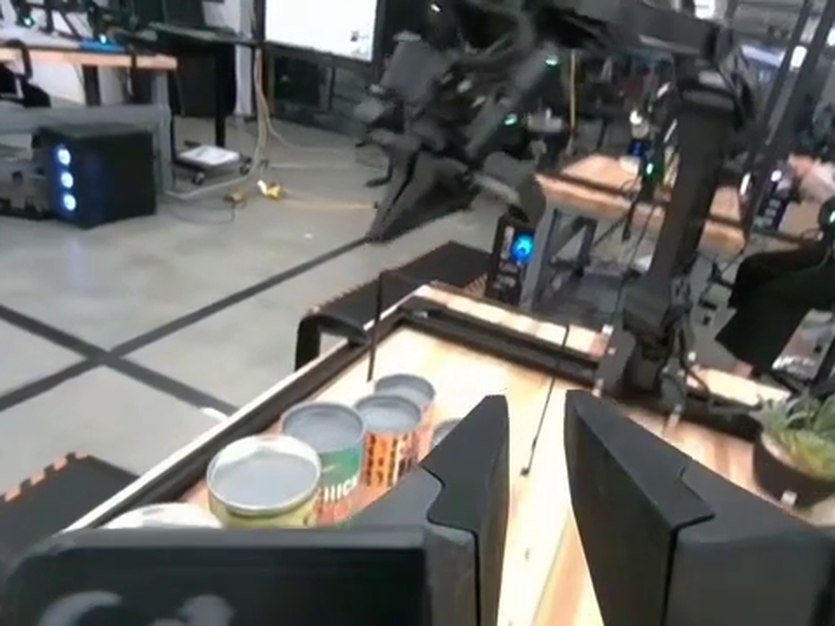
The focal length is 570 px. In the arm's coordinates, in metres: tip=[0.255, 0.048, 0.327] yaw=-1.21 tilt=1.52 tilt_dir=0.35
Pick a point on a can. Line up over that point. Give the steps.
Can: at (265, 470)
Where the gripper would land: below the image
Error right in the image ≈ -0.111 m
Error up in the image ≈ 0.197 m
Image right, in the arm's axes = (cos(yaw), sin(yaw)) = (cos(-1.21), sin(-1.21)) = (0.353, -0.936)
Image up, in the arm's axes = (-sin(yaw), cos(yaw)) = (0.936, 0.353)
Move = error right × image right + error up × image up = -0.111 × (0.353, -0.936) + 0.197 × (0.936, 0.353) = (0.145, 0.173) m
Goal = tip + move = (0.255, 0.048) + (0.145, 0.173) = (0.400, 0.221) m
Length of the move = √(0.145² + 0.173²) = 0.226 m
Lined up before the move (within 0.02 m)? 0.226 ≥ 0.02, so no
